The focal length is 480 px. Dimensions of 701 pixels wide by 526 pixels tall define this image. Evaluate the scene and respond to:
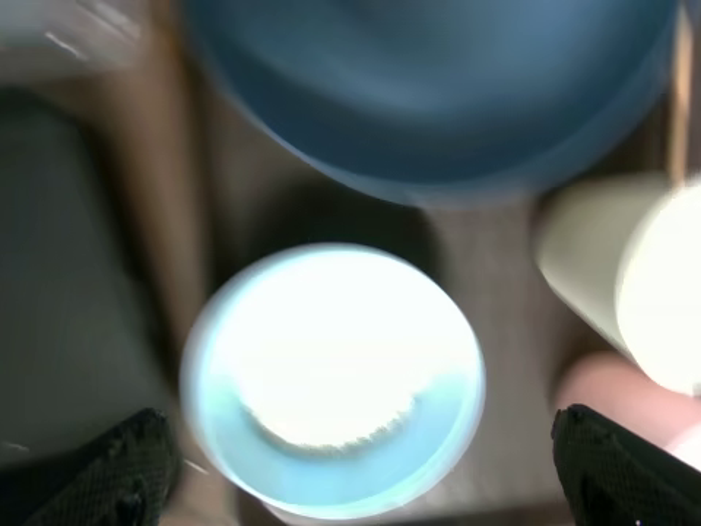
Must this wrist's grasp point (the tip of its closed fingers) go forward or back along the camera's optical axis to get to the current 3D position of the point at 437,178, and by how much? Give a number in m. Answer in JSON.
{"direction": "forward", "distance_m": 0.105}

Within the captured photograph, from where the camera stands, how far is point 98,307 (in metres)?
0.227

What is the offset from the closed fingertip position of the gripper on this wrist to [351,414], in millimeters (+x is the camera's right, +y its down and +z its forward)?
(0, 43, 147)

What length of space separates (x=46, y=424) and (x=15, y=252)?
8.8cm

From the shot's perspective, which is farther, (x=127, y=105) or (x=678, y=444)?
(x=127, y=105)

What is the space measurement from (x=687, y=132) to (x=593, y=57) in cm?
8.2

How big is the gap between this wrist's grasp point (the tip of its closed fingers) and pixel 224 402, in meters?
0.133

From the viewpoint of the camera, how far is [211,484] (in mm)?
258

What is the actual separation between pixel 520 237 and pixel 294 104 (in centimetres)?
13.2

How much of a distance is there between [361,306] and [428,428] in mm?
68

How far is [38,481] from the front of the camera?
66 millimetres

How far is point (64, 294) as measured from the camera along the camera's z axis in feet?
0.734

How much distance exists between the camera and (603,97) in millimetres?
198

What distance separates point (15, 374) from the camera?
23.0 centimetres

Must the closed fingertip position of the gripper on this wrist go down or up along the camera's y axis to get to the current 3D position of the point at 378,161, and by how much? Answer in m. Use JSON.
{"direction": "up", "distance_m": 0.077}

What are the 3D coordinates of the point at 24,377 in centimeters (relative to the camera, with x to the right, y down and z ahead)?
(-15.8, 5.5, 23.0)

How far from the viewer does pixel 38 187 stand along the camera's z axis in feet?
0.696

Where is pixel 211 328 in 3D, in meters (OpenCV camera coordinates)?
(-0.055, 0.025, 0.187)

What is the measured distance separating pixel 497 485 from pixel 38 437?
0.825 feet

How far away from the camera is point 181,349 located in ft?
0.776

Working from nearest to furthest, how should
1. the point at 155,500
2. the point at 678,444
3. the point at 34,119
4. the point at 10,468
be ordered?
the point at 155,500
the point at 678,444
the point at 34,119
the point at 10,468

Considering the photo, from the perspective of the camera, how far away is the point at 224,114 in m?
0.215

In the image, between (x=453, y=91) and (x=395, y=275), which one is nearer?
(x=395, y=275)

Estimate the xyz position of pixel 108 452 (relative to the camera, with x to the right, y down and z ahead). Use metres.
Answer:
(-0.040, 0.031, 0.078)

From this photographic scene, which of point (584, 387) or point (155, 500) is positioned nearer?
point (155, 500)

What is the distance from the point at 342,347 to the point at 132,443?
0.504 feet

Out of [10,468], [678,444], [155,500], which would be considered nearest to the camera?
[155,500]
